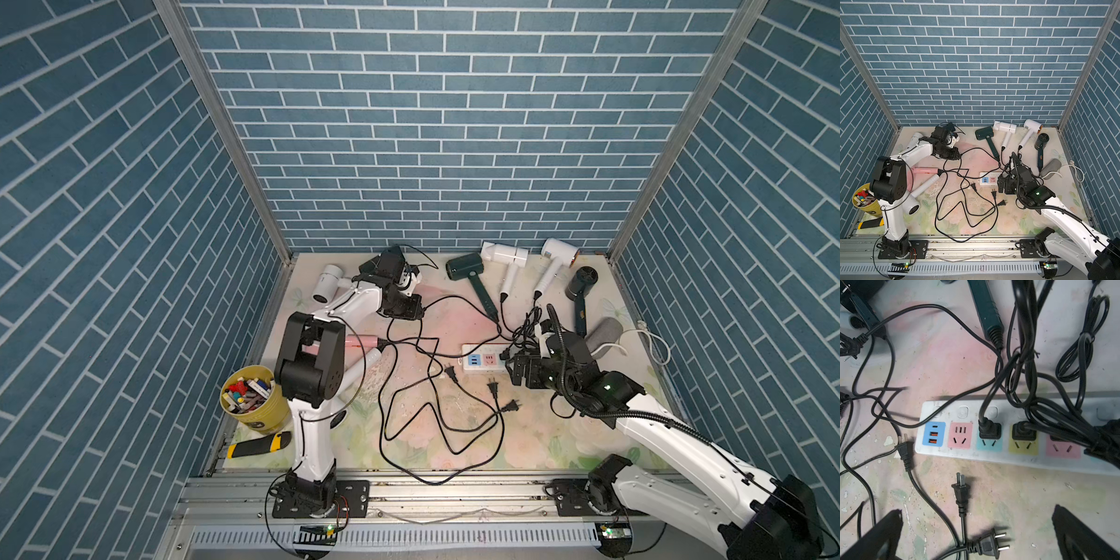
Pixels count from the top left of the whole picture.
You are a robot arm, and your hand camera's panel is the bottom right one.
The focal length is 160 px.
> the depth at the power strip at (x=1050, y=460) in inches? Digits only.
7.0
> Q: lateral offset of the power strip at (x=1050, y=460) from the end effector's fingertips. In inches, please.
right 3.3
